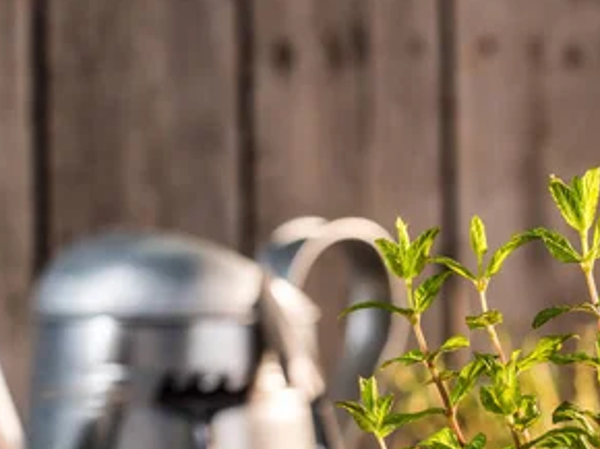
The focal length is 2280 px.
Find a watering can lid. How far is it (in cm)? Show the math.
Location: (156, 280)
Opposite edges: (42, 274), (317, 309)
Size in pixels = √((317 − 42)² + (309 − 274)²) = 277 px
Actual size ≈ 14.2 cm
Depth = focal length × actual size / size in pixels = 2280 × 14.2 / 277 = 116.9 cm
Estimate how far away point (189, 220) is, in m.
1.451
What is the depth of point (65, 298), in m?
1.172
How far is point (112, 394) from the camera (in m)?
1.163
